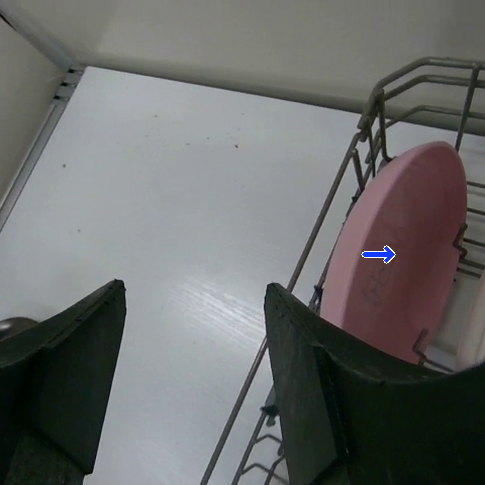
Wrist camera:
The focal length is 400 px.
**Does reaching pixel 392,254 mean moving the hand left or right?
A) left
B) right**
B

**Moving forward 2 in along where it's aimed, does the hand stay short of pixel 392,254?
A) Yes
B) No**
A

